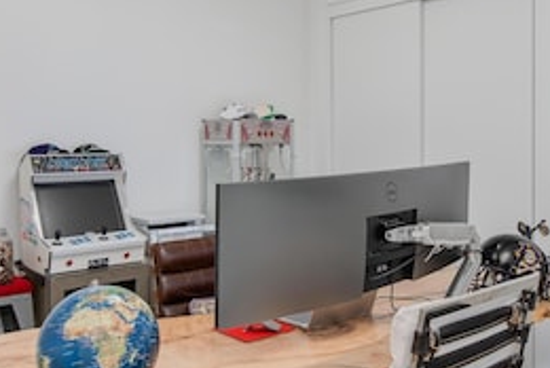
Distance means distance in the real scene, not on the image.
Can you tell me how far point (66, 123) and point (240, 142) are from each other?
1.07 m

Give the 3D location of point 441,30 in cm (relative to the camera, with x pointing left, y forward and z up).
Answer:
(-104, 380, 96)

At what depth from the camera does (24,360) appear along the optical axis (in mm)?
1819

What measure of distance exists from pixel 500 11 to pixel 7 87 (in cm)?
276

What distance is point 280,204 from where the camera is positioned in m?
1.81

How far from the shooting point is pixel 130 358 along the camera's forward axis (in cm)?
137

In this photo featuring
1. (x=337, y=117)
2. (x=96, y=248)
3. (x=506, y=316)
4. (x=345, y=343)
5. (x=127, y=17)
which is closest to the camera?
(x=506, y=316)

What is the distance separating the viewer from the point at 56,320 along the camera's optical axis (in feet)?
4.56

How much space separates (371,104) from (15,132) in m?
2.23

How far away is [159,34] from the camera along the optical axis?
3.99m

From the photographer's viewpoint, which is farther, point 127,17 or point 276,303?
point 127,17

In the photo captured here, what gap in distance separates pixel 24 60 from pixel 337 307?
231 cm

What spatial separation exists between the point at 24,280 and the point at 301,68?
2514 millimetres

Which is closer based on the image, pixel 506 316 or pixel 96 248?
pixel 506 316

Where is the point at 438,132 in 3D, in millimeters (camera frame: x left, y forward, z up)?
(-1027, 3835, 327)

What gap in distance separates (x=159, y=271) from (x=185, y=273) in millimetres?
102

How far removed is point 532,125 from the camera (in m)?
3.36

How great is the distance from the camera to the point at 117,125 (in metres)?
3.83

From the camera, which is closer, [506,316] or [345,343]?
[506,316]

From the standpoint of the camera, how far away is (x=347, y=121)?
4463 mm

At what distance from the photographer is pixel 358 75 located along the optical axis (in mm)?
4353

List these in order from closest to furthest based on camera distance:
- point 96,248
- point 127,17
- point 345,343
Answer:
point 345,343 < point 96,248 < point 127,17

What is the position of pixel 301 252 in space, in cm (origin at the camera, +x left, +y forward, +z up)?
(-8, 188, -20)
